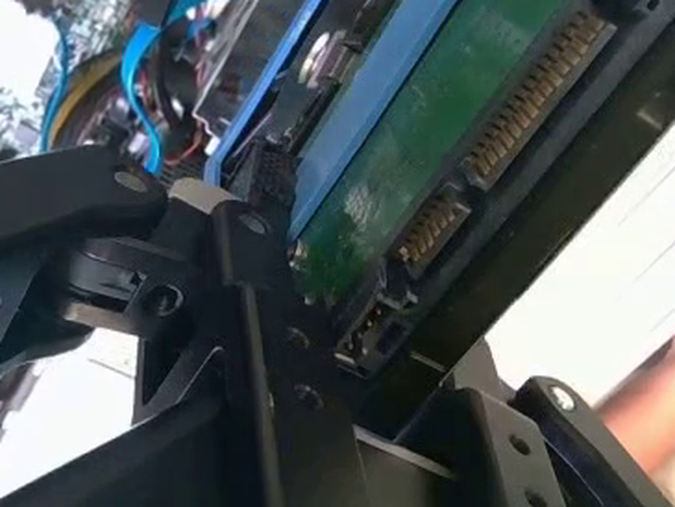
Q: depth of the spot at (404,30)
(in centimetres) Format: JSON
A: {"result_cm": 12.8}
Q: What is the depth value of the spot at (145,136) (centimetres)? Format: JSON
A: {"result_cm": 34.6}
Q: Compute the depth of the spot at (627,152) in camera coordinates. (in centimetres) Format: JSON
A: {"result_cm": 9.1}
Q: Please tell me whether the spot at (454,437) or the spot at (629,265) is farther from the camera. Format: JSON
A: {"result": "spot at (629,265)"}
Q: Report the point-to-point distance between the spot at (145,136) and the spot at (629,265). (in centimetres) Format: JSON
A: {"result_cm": 31.3}
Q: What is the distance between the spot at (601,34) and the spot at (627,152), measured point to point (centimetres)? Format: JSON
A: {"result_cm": 1.5}
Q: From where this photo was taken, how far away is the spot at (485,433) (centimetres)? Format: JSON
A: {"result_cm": 9.5}
